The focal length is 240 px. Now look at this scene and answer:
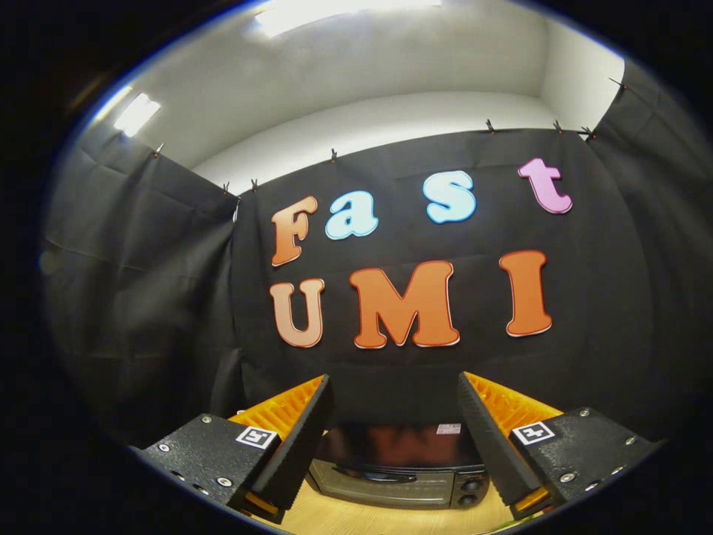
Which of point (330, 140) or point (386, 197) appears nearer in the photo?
point (386, 197)

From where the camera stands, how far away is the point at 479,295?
2.129 feet

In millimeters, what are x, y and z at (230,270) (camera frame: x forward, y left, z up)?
(1152, 661, -13)

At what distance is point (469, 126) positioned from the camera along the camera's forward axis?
0.95m

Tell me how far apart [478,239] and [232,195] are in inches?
54.93

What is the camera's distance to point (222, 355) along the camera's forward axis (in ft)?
3.02

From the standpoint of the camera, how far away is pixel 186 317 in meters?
0.83

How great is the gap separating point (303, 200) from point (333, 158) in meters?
0.30

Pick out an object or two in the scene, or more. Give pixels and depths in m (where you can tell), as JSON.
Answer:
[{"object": "small square marker", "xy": [257, 436]}, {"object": "black cloth wall", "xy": [147, 297]}, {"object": "light wooden table", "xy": [385, 519]}, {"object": "white wall", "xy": [385, 111], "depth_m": 1.707}, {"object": "small pale label", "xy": [448, 429]}, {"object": "toaster oven", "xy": [399, 469]}]

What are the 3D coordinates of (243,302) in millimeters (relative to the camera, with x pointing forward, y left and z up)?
(1058, 539, -182)

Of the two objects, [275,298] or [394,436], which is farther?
[275,298]

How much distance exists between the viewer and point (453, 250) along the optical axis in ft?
2.38

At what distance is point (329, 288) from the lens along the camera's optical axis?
0.88m

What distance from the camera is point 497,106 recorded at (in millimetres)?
1390

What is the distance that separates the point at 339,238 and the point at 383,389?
0.64 m

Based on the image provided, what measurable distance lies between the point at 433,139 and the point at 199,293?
1.30 metres

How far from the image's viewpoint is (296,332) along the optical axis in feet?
2.92

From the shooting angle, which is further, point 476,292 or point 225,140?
point 225,140
